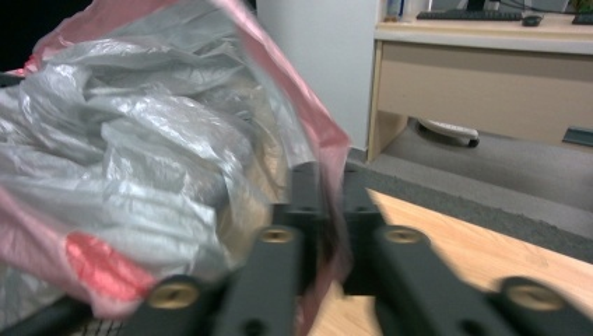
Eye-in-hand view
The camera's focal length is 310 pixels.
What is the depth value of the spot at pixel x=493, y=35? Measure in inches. 44.8
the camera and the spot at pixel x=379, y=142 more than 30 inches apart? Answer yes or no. Yes.
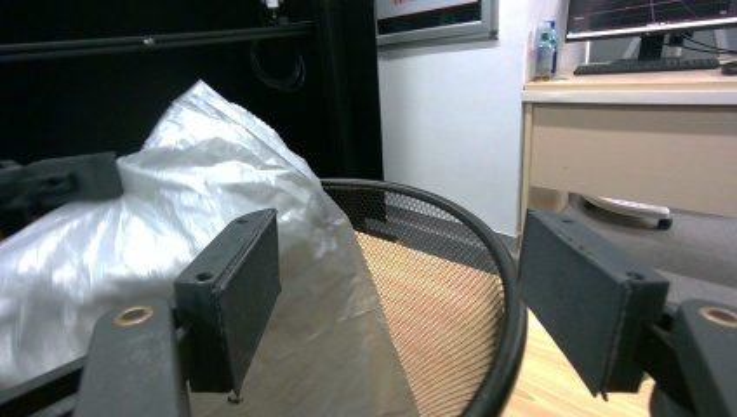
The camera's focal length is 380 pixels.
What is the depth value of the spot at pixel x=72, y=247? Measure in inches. 6.5
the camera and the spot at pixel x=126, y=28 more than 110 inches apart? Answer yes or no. No.
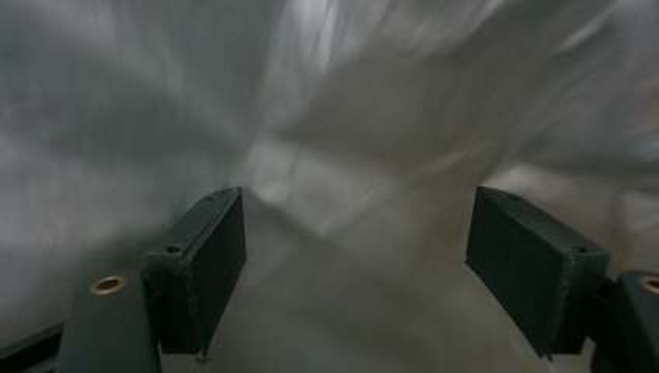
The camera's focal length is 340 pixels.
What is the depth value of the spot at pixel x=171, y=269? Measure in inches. 2.5
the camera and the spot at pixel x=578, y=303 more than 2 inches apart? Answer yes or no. Yes.
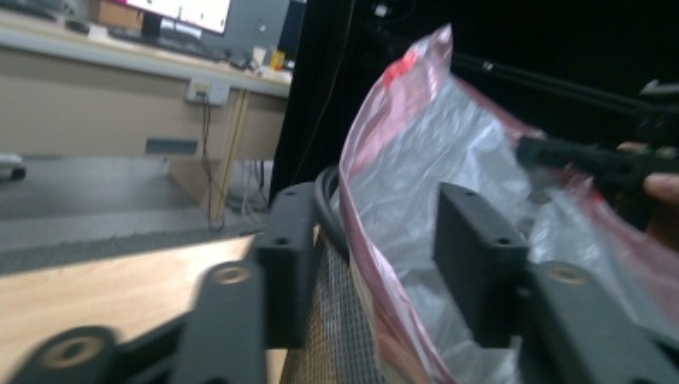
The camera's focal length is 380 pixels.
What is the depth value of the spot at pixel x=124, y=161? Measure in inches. 84.8
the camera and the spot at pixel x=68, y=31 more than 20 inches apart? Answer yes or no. Yes.
